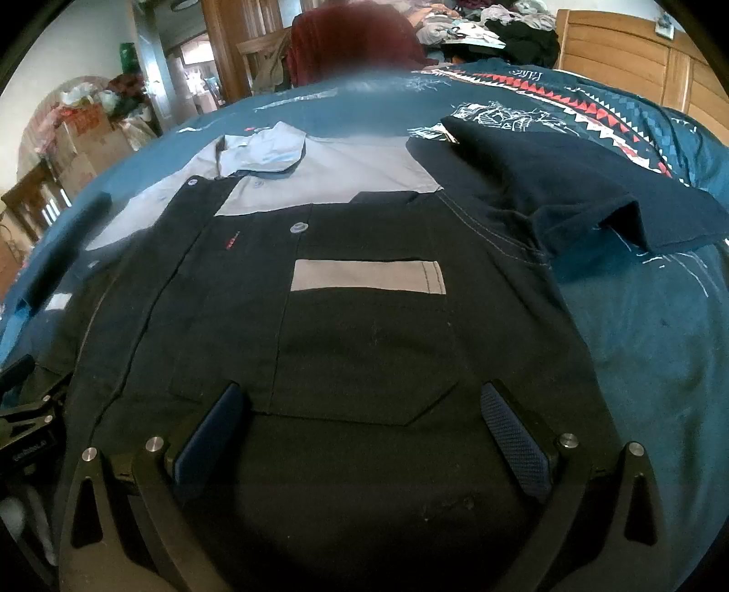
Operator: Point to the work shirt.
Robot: <364, 345>
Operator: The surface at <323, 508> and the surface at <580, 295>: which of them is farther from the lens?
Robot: The surface at <580, 295>.
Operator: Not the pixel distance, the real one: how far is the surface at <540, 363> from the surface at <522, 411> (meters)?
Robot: 0.036 m.
